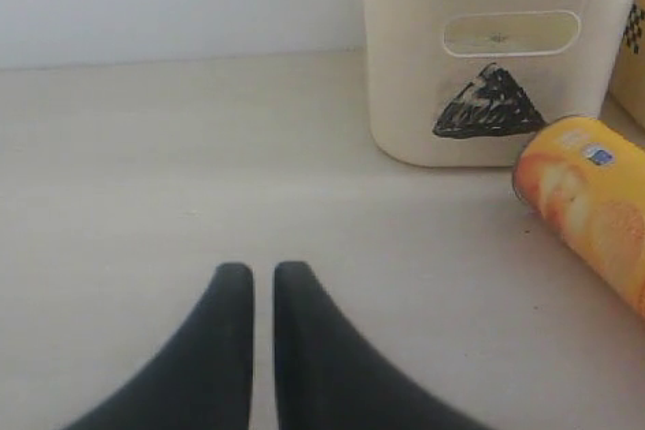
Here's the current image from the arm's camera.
The forward distance from the fingertips along the gripper's axis to the yellow canister is 20.4 cm.
From the hand's current position, the yellow canister is to the right.
